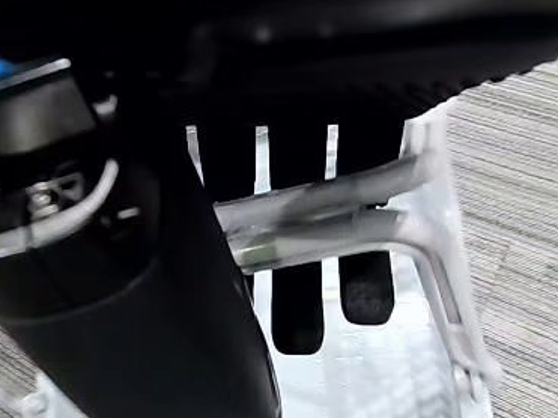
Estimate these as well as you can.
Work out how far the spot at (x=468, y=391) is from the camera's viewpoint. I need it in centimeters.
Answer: Roughly 17.6 centimeters.
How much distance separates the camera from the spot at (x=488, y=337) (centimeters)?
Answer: I'd estimate 59.7 centimeters.
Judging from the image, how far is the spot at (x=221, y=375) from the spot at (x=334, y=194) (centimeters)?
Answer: I'd say 4.3 centimeters.
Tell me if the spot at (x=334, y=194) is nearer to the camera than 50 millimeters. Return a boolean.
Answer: false
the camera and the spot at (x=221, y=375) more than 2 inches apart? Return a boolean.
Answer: true
